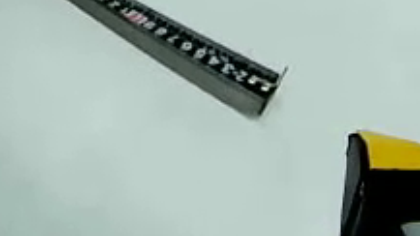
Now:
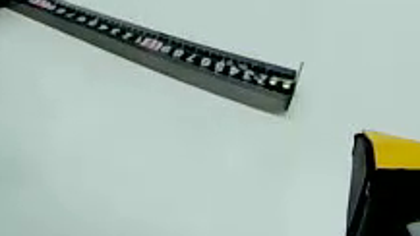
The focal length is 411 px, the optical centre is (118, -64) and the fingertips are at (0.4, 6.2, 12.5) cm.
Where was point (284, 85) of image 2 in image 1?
[263, 87]
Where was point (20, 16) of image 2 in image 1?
out of view
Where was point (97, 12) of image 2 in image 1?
out of view
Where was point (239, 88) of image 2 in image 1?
[216, 80]
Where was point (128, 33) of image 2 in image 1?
[116, 2]
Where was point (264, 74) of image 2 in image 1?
[244, 71]
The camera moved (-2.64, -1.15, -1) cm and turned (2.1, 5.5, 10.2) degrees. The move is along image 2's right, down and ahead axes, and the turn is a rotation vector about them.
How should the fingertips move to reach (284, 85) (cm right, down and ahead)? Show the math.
Match in image 1: (263, 87)
Lens distortion: too large to triangulate
Depth by eye ≈ 22.8 cm
Right of the camera ≈ 10.3 cm
Down from the camera ≈ 9.3 cm
From the fingertips = (right, down, depth) - fingertips = (10.3, 9.3, 22.8) - (0.4, 6.2, 12.5) = (9.9, 3.1, 10.3) cm
Between the fingers? no
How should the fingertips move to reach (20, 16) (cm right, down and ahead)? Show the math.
Match in image 1: out of view, so can't triangulate
Depth by eye ≈ 32.1 cm
Right of the camera ≈ -8.0 cm
Down from the camera ≈ 6.5 cm
From the fingertips = (right, down, depth) - fingertips = (-8.0, 6.5, 32.1) - (0.4, 6.2, 12.5) = (-8.4, 0.3, 19.6) cm
Between the fingers? no
